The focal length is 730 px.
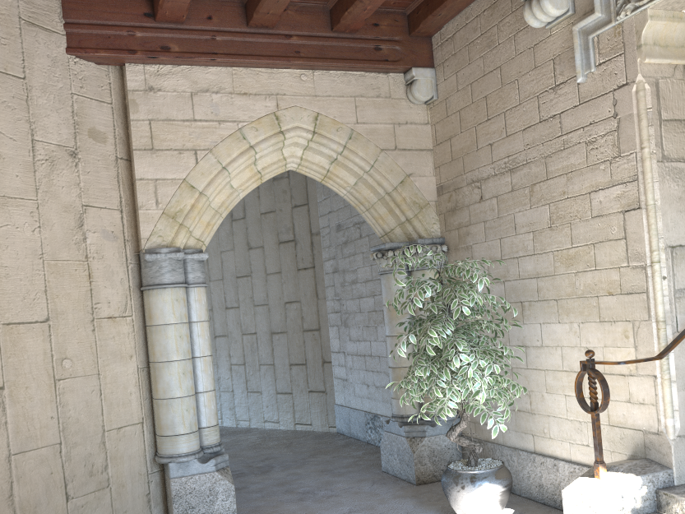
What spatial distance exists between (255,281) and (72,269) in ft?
13.7

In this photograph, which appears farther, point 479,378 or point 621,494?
point 479,378

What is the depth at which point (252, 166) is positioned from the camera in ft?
16.5

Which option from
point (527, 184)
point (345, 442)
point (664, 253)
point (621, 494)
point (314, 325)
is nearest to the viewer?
point (621, 494)

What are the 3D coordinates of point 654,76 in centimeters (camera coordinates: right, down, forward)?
(149, -86, 356)

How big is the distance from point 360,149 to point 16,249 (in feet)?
7.82

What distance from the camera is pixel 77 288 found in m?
4.24

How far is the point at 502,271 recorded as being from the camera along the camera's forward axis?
463 cm

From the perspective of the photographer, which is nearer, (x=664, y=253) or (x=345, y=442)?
(x=664, y=253)

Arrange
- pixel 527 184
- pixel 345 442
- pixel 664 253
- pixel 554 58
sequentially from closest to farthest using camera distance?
pixel 664 253, pixel 554 58, pixel 527 184, pixel 345 442

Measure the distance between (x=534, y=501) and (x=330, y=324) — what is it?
139 inches

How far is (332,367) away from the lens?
24.9 feet

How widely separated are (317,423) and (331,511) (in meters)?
3.22

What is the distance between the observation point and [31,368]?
3873 mm

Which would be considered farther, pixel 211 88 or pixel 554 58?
pixel 211 88

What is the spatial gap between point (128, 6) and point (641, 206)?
3.20 meters

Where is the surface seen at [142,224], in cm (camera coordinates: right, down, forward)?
(-125, -20, 458)

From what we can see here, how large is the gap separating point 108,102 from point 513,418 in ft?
10.7

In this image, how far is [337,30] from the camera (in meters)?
5.03

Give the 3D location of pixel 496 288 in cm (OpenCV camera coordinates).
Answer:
(99, 20, 471)

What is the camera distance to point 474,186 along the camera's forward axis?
4.89 m

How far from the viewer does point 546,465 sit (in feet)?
14.0

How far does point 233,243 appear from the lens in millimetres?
8584
